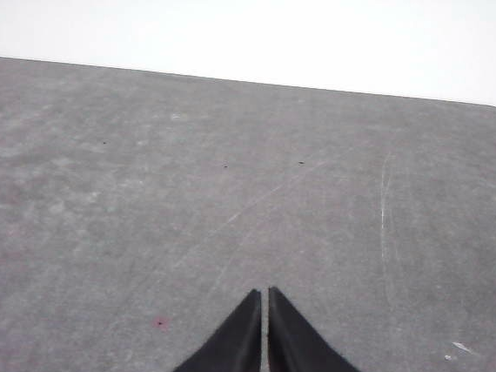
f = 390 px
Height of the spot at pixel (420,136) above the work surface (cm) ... 0.0
